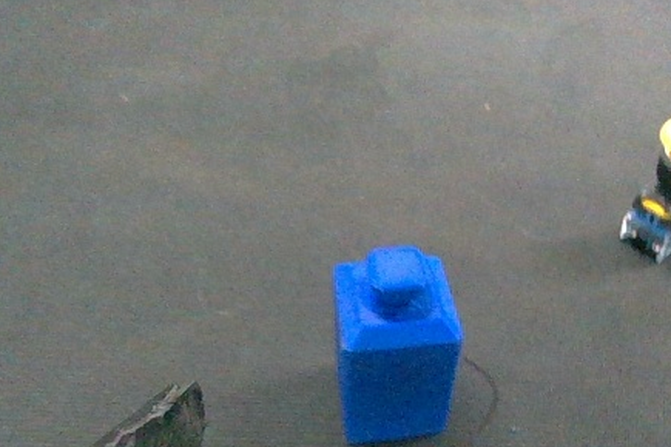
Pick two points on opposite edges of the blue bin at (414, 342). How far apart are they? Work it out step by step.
True size ≈ 4.7 cm
Opposite edges: (336, 347), (461, 340)
Apparent size = √((461 − 336)² + (347 − 340)²) = 125 px
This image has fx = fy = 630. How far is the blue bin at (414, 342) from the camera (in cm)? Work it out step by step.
Depth = focal length × true size ÷ apparent size = 630 × 4.7 ÷ 125 = 23.7 cm
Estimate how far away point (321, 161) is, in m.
0.435
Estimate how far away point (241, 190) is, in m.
0.405
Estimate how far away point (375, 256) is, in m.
0.234
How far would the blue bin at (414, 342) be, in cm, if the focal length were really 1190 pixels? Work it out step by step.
Depth = focal length × true size ÷ apparent size = 1190 × 4.7 ÷ 125 = 44.7 cm
